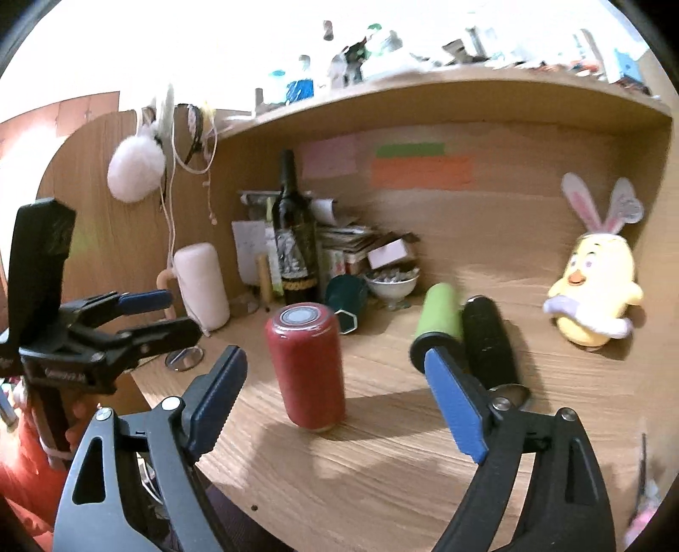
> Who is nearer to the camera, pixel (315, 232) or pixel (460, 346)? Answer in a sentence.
Of the two, pixel (315, 232) and pixel (460, 346), the one nearest the camera is pixel (460, 346).
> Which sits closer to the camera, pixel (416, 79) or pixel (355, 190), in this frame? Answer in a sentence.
Of pixel (416, 79) and pixel (355, 190), the camera is closer to pixel (416, 79).
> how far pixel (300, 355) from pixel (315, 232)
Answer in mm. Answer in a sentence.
The estimated distance from pixel (315, 232) to pixel (300, 355) is 312 mm.
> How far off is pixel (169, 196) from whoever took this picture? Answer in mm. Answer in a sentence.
Pixel (169, 196) sits 404 mm from the camera.
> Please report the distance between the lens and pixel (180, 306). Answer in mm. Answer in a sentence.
The distance from the camera to pixel (180, 306) comes out to 427 mm.
